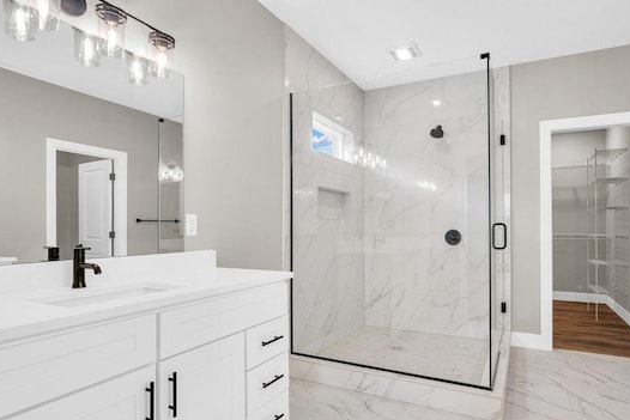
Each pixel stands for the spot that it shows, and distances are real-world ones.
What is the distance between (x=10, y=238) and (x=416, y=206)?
7.55 ft

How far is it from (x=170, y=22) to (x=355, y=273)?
1.98 metres

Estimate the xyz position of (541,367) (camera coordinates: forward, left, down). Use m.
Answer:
(2.75, -1.71, 1.19)

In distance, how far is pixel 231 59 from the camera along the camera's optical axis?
244 centimetres

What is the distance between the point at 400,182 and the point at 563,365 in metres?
1.88

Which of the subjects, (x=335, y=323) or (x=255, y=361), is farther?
(x=335, y=323)

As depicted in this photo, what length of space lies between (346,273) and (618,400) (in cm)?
189

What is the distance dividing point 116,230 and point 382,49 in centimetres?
245

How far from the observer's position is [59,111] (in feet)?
5.15

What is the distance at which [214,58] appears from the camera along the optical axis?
2.32 m

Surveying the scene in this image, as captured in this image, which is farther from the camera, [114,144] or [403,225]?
[403,225]

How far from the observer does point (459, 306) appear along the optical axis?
2.76 metres

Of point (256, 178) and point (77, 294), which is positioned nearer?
point (77, 294)

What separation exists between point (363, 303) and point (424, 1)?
2164mm

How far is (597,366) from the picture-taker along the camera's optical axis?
274 centimetres

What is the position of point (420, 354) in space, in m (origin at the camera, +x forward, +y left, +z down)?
(2.58, -0.74, 1.00)

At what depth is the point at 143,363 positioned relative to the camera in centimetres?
115

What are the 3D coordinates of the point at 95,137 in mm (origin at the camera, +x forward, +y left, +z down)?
(1701, 924, -306)

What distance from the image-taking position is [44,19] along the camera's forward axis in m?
1.53

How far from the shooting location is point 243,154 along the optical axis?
8.26 ft

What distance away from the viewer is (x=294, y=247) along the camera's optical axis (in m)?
2.80

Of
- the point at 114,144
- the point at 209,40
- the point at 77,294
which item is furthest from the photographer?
the point at 209,40

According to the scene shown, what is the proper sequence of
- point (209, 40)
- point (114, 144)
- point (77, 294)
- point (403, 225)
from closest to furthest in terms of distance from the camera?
point (77, 294), point (114, 144), point (209, 40), point (403, 225)
